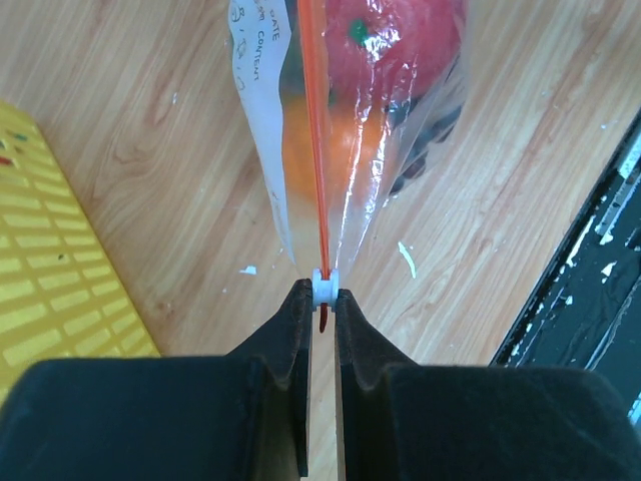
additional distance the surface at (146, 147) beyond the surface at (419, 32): 6.9 inches
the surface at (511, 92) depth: 12.9 inches
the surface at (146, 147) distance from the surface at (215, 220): 3.4 inches
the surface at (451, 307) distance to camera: 13.4 inches
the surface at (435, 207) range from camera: 13.2 inches
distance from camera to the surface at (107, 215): 13.2 inches
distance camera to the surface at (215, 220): 13.2 inches
